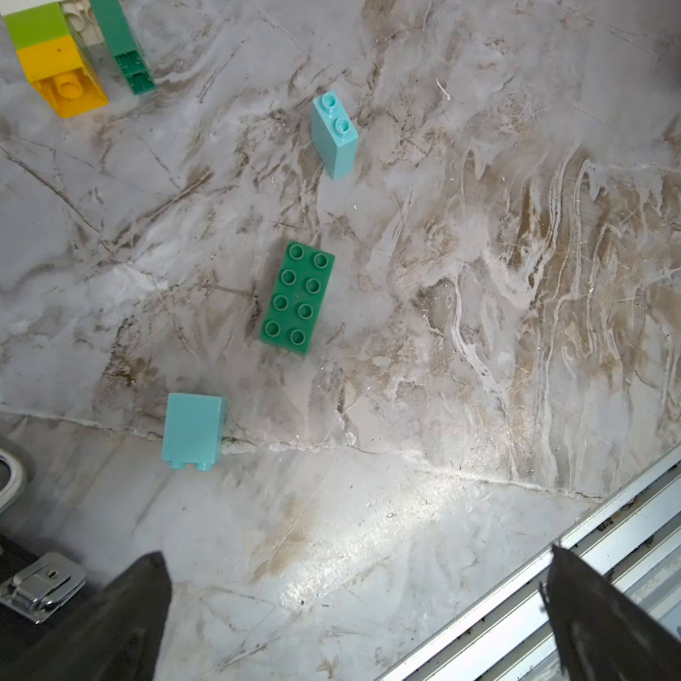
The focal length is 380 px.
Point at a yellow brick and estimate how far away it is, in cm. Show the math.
Location: (58, 72)
Endpoints: (36, 89), (89, 64)
Span in the image = √((89 - 36)² + (89 - 64)²) = 59 px
Real span ≈ 3.7 cm
Depth = focal length · real span / span in the image = 380 · 3.7 / 59 = 23.8 cm
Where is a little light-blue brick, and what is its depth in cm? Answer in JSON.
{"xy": [335, 135], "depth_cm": 23.6}
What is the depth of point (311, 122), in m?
0.273
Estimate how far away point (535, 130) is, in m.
0.296
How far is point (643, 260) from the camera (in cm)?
30.0
